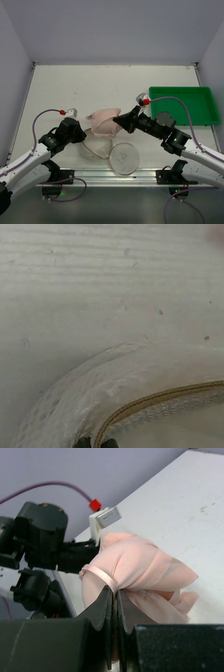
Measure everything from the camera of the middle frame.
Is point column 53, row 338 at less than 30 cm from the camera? yes
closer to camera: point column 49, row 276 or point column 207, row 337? point column 49, row 276
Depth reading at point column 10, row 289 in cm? around 18.9 cm
